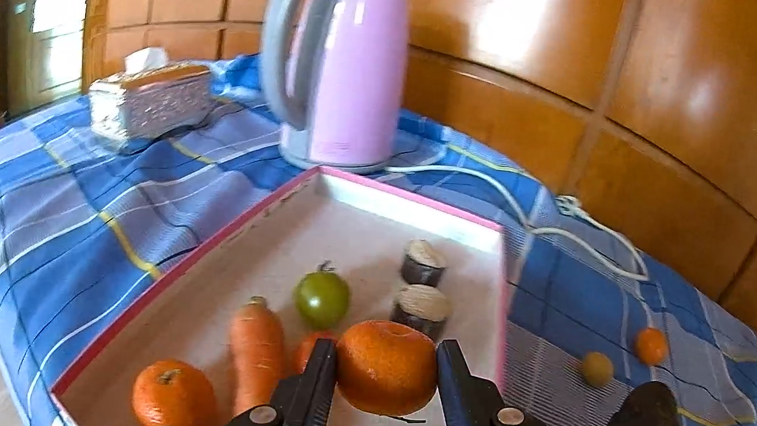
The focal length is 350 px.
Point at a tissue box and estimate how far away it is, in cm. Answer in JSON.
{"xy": [151, 101], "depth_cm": 35.7}
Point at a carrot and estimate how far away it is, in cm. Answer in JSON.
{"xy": [256, 348], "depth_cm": 15.5}
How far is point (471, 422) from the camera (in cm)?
7.5
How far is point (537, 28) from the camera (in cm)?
40.5
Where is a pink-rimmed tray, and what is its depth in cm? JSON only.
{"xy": [494, 314], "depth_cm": 22.8}
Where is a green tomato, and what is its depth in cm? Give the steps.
Position in the image: (322, 297)
Endpoints: (304, 276), (341, 321)
Size in pixels = √((341 − 304)² + (321 − 276)²) = 58 px
Actual size ≈ 3.4 cm
Depth = focal length × actual size / size in pixels = 350 × 3.4 / 58 = 20.5 cm
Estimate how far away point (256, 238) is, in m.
0.256
